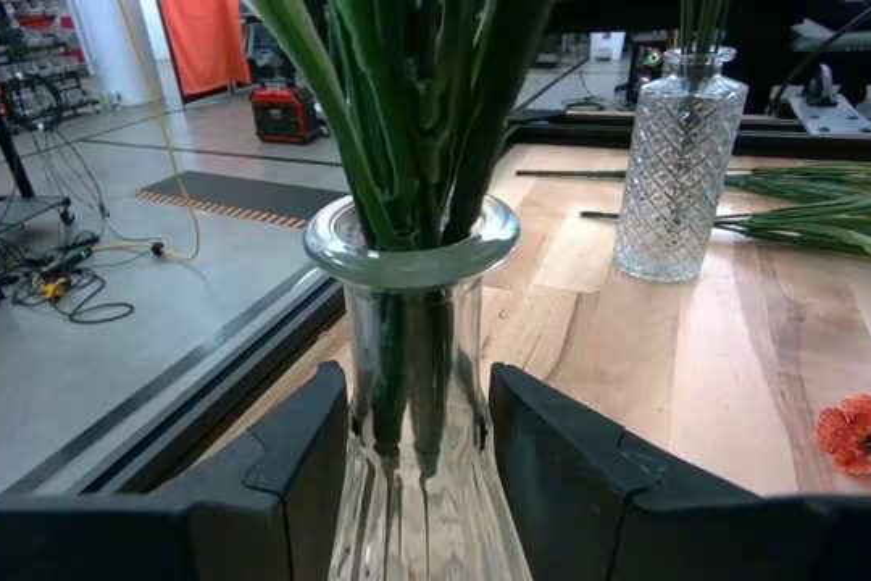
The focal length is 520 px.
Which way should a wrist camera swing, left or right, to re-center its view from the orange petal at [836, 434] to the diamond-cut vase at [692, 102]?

Left

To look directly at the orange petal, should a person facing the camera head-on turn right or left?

Left

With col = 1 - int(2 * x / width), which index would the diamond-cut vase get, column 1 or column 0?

Column 0

